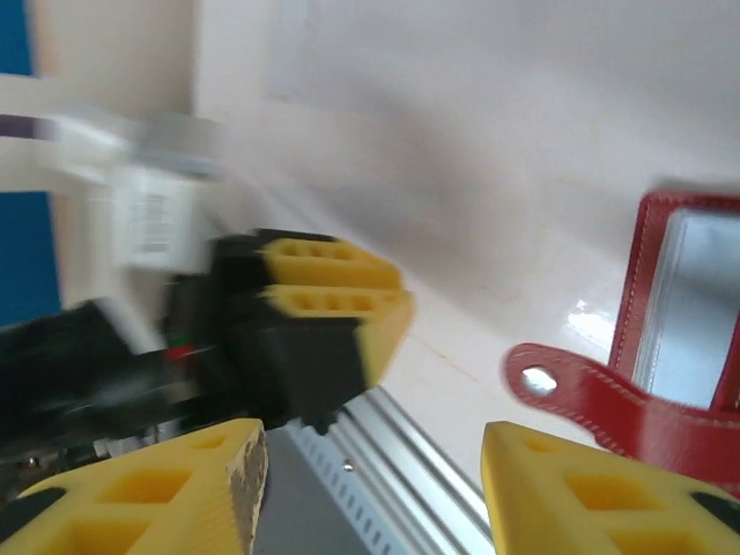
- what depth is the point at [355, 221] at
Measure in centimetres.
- 29.8cm
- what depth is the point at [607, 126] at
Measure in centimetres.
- 17.2cm
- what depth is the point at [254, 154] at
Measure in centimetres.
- 38.8cm
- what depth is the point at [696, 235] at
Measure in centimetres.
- 15.5cm
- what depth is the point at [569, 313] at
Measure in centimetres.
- 19.5cm
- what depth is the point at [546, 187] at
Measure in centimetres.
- 19.4cm
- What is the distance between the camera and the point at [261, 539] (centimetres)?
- 50.1cm
